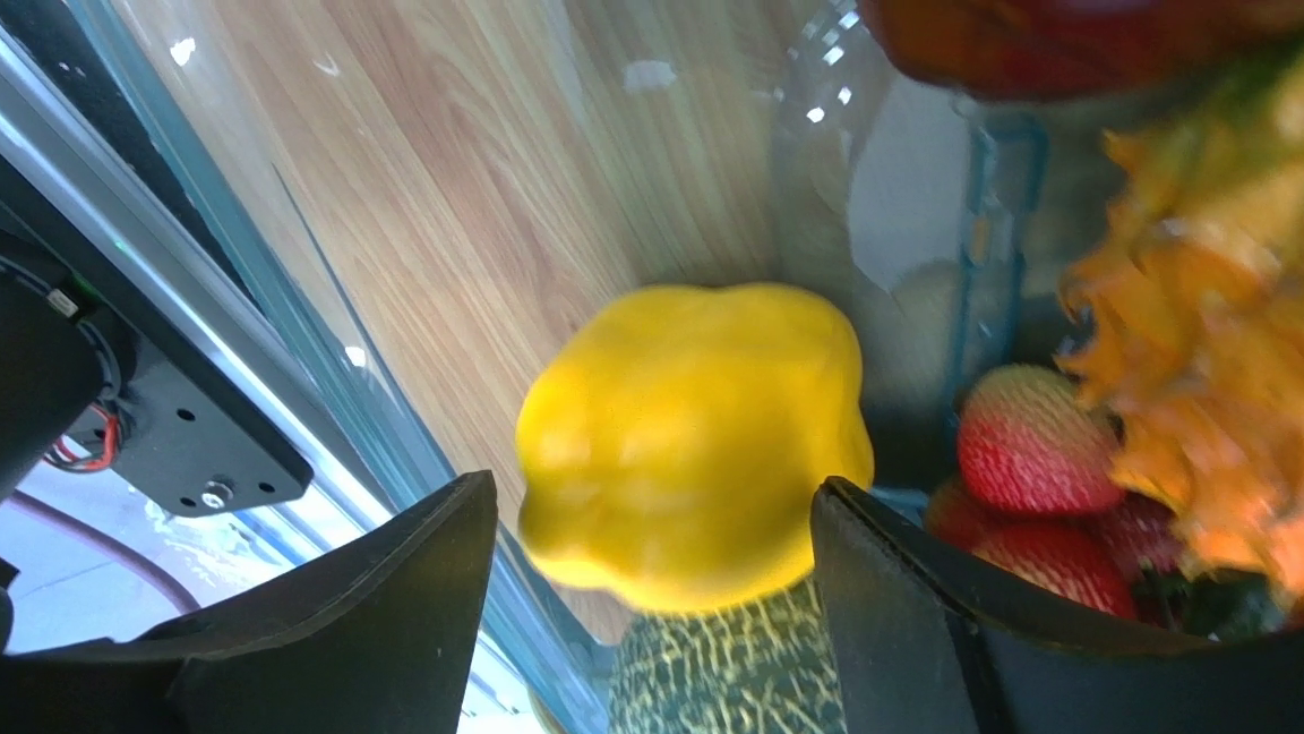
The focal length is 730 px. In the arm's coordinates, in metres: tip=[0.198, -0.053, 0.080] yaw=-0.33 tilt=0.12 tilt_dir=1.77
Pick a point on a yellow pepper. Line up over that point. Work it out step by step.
Yellow pepper: pixel (691, 441)
Spot straight below the gripper: (647, 489)
Error right in the image: about 0.008 m
Error up in the image: about 0.019 m
Image right, in the arm's axes = (cos(yaw), sin(yaw)) = (cos(-0.33), sin(-0.33)) = (0.946, -0.324)
Image up, in the arm's axes = (-sin(yaw), cos(yaw)) = (0.324, 0.946)
Move = error right * image right + error up * image up = 0.008 * (0.946, -0.324) + 0.019 * (0.324, 0.946) = (0.014, 0.015) m
New position = tip + move = (0.198, -0.053) + (0.014, 0.015) = (0.212, -0.038) m
Distance to move = sqrt(0.014^2 + 0.015^2) = 0.021 m
Lined up already (within 0.02 m)? 0.021 >= 0.02, so no
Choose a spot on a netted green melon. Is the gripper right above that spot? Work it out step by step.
Netted green melon: pixel (735, 714)
Spot straight below the gripper: (647, 489)
Error right in the image: about 0.020 m
Error up in the image: about -0.053 m
Image right, in the arm's axes = (cos(yaw), sin(yaw)) = (cos(-0.33), sin(-0.33)) = (0.946, -0.324)
Image up, in the arm's axes = (-sin(yaw), cos(yaw)) = (0.324, 0.946)
Move = error right * image right + error up * image up = 0.020 * (0.946, -0.324) + (-0.053) * (0.324, 0.946) = (0.002, -0.057) m
New position = tip + move = (0.198, -0.053) + (0.002, -0.057) = (0.200, -0.110) m
Distance to move = sqrt(0.002^2 + (-0.057)^2) = 0.057 m
Lined up (within 0.02 m)? 0.057 >= 0.02, so no
